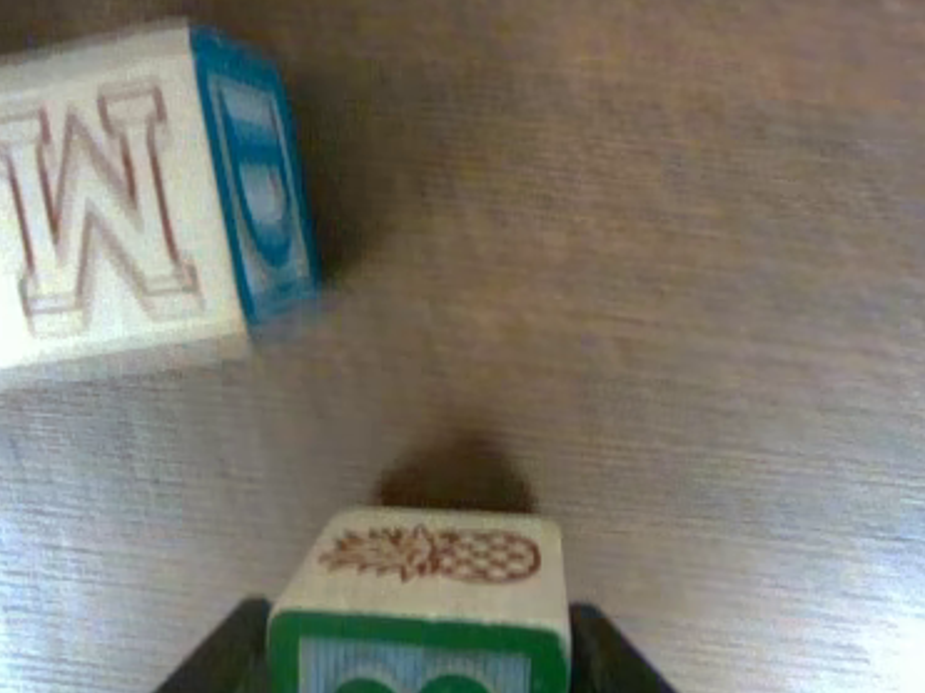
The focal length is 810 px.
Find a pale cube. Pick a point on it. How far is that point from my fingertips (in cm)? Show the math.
Where the fingertips would meet: pixel (412, 643), depth ≈ 9.5 cm
Pale cube: pixel (417, 636), depth ≈ 7.5 cm
Forward = object depth - fingertip depth = 7.5 - 9.5 = -2.0 cm
Right of the fingertips ≈ 0.0 cm
Down from the fingertips ≈ -0.8 cm
Distance = √(forward² + right² + down²) = √((-2.0)² + 0.0² + (-0.8)²) = 2.2 cm
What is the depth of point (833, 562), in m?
0.108
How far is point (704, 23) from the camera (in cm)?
9.9
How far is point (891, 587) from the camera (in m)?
0.107
